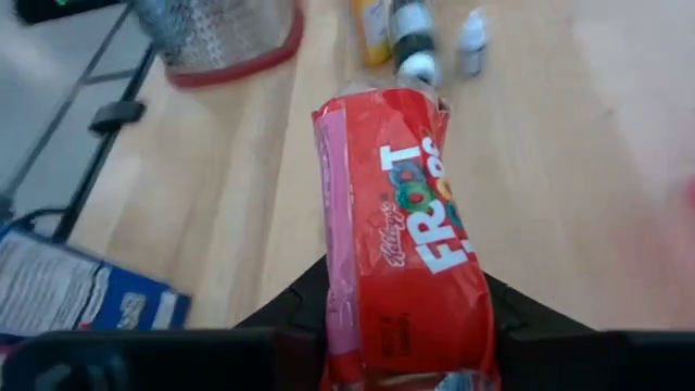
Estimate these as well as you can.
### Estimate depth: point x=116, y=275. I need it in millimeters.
Close to 179 millimeters.

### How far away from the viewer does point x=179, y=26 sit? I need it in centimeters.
It's 31.6 centimeters away.

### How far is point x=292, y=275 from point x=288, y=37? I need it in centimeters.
It comes to 24.1 centimeters.

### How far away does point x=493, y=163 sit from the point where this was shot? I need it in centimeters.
That's 23.5 centimeters.

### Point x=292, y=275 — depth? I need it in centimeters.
22.7 centimeters, roughly.

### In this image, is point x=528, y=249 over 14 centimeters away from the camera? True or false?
true

